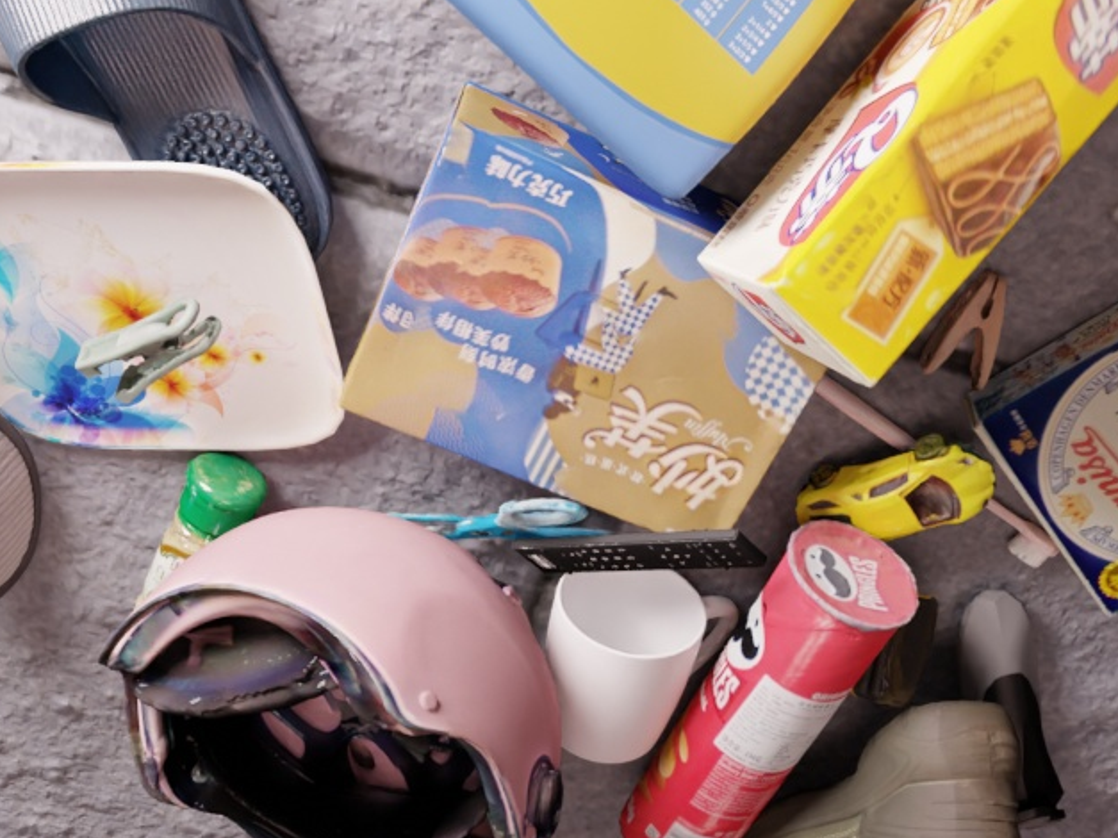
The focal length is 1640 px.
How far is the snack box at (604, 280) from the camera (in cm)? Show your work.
Endpoints: (403, 230), (811, 397)
Physical size ≈ 21.1 cm
Apparent size = √((811 − 403)² + (397 − 230)²) = 441 px
Distance = focal length × physical size / apparent size = 1640 × 21.1 / 441 = 78.5 cm
